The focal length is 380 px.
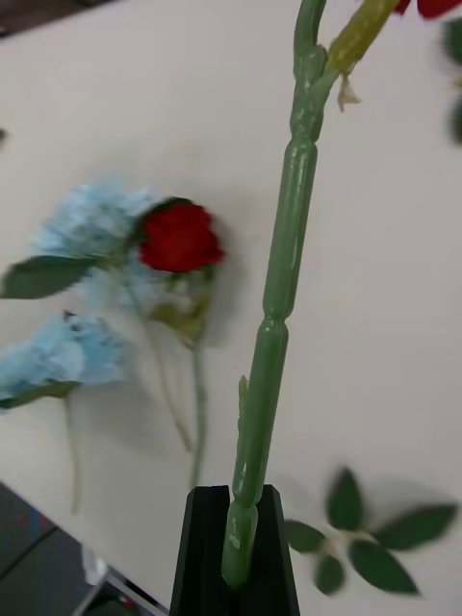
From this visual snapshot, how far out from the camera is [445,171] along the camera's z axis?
0.294m

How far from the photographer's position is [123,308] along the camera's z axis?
1.569 feet

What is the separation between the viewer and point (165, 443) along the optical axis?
446 millimetres

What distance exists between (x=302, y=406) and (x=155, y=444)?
19.8 cm

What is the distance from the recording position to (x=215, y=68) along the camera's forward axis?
0.401 meters

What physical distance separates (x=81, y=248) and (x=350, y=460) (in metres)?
0.343

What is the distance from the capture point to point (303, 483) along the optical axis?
0.358 m

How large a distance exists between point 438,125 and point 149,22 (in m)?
0.361

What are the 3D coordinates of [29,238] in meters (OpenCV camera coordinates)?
(-0.305, -0.110, 0.583)

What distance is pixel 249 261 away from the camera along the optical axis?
38.4 centimetres

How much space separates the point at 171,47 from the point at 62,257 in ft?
0.895

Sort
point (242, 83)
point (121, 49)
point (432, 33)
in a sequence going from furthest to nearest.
point (121, 49) → point (242, 83) → point (432, 33)

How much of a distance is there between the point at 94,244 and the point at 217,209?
13.7cm

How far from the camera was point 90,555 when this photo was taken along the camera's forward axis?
5.274ft

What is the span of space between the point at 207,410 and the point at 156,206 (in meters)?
0.223

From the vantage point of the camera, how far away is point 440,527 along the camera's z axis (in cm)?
29.6

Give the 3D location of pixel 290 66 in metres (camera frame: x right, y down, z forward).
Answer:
(0.061, -0.231, 0.356)

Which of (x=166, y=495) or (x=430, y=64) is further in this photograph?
(x=166, y=495)

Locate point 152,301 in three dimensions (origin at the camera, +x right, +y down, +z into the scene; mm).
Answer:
(-88, -9, 452)

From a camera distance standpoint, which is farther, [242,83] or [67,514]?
[67,514]

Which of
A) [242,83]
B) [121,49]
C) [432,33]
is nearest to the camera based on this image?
[432,33]

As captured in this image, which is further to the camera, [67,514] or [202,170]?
[67,514]

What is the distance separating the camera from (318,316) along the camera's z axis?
349mm
